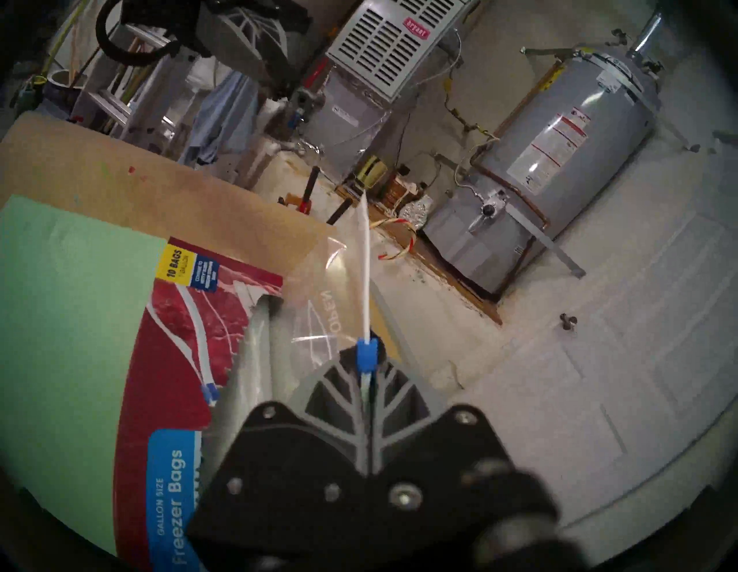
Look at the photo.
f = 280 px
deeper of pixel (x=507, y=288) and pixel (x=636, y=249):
Pixel (x=507, y=288)
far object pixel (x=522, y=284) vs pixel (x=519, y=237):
Pixel (x=522, y=284)
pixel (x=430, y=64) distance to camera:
4 ft
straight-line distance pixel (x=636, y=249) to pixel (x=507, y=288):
2 ft
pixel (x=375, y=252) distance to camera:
4 ft
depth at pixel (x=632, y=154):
4 ft
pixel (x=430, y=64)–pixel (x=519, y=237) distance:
3 ft
